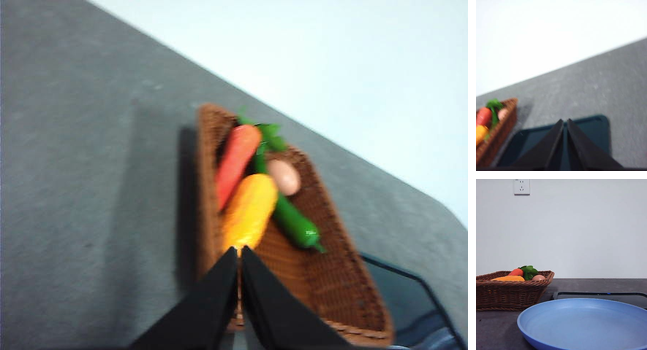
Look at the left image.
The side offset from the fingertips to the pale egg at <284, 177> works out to 61 mm right.
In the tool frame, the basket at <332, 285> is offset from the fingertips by 100 mm right, 167 mm down and 190 mm forward.
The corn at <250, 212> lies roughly 201 mm from the fingertips.
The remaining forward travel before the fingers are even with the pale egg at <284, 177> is 321 mm.
